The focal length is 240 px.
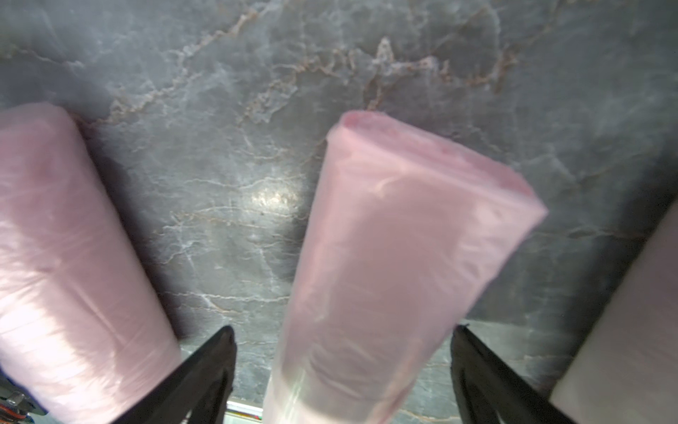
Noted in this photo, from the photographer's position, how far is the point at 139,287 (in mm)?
111

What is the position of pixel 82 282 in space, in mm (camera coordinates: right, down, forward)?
(-98, 27, 90)

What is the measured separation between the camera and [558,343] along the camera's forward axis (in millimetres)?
102

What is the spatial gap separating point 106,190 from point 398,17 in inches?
5.46

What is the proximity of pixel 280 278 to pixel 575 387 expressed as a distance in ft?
0.415

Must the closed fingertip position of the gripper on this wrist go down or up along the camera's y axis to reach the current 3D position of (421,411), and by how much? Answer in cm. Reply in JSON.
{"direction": "down", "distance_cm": 5.8}

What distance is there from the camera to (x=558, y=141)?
7.2 centimetres

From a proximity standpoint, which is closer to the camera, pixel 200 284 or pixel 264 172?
pixel 264 172

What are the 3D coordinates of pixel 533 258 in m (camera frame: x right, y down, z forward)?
(0.072, 0.018, 0.088)

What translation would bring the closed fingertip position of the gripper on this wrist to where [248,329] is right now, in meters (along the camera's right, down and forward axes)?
(-0.052, 0.013, 0.038)

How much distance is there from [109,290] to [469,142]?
0.148 meters

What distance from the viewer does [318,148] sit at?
0.280ft

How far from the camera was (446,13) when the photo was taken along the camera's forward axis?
65 mm

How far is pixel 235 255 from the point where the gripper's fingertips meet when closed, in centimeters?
6.1

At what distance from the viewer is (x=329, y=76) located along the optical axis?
2.97 inches

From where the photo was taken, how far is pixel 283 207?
97mm

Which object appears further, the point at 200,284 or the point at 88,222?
the point at 200,284

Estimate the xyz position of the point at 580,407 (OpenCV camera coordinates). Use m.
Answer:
(0.088, 0.069, 0.087)

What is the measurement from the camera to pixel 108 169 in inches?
4.13

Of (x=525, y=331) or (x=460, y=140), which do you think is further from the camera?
(x=525, y=331)

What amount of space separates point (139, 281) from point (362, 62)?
0.131 m

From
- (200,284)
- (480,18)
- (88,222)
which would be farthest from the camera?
(200,284)

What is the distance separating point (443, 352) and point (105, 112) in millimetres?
175

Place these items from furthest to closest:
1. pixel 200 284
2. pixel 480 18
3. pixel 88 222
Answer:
pixel 200 284, pixel 88 222, pixel 480 18

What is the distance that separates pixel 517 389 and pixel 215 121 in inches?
4.81

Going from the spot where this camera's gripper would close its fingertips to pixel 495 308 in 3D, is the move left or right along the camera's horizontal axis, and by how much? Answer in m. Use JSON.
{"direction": "right", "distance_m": 0.065}

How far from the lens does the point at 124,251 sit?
105mm
